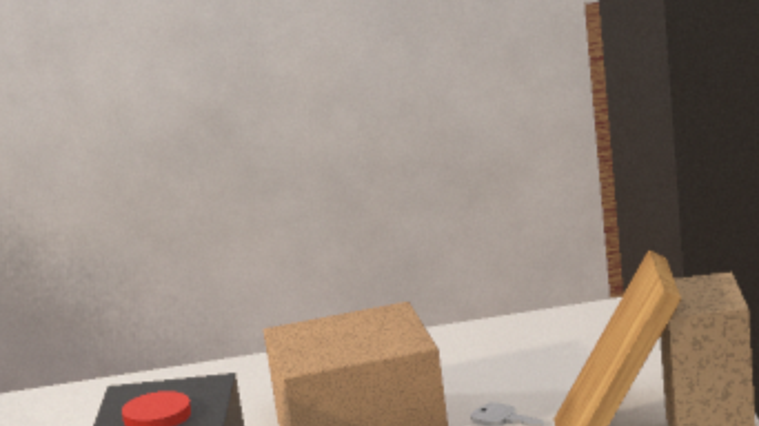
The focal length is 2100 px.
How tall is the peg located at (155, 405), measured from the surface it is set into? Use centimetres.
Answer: 0.6 cm.
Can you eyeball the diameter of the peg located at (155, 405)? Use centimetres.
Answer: 3.4 cm.
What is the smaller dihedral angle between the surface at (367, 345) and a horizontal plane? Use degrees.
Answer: 0°.
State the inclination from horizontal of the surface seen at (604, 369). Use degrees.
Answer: 58°.
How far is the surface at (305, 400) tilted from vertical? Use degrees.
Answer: 0°.
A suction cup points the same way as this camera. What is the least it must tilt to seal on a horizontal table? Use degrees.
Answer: 71°.
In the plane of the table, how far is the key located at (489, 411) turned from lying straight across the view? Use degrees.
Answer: 39°.
